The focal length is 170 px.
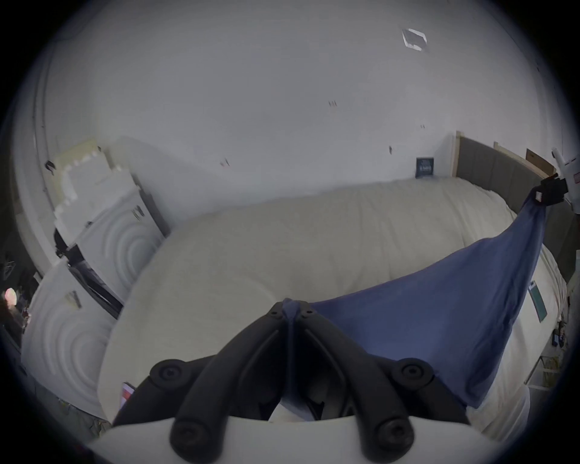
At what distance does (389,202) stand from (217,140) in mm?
937

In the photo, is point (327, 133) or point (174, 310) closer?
point (174, 310)

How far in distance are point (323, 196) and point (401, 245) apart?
471 mm

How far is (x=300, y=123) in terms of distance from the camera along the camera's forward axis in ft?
2.541

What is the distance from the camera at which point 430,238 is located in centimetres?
46.8

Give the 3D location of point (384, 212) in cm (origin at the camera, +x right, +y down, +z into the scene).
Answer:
(39.2, -8.4, 64.4)

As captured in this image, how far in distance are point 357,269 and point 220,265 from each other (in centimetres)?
45.4

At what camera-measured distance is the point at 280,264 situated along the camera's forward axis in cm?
53.1

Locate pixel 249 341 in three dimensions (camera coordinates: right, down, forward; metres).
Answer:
(-0.018, 0.049, 0.066)

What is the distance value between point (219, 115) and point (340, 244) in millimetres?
867

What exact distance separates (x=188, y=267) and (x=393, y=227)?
0.793 m

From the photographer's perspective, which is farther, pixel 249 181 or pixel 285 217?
pixel 249 181

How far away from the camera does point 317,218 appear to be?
2.307ft

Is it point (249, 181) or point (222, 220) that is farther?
point (249, 181)

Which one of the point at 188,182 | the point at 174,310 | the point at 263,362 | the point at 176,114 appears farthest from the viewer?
the point at 188,182

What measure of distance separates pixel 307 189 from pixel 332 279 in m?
0.662

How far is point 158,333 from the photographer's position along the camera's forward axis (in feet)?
1.218

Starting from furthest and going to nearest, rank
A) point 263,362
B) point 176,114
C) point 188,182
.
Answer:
point 188,182 > point 176,114 > point 263,362

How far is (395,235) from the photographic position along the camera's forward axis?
524 millimetres

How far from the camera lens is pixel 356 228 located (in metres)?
0.601

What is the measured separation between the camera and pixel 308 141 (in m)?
0.832

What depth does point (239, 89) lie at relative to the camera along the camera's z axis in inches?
25.48

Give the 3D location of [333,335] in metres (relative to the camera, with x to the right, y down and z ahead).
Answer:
(0.020, 0.047, 0.068)
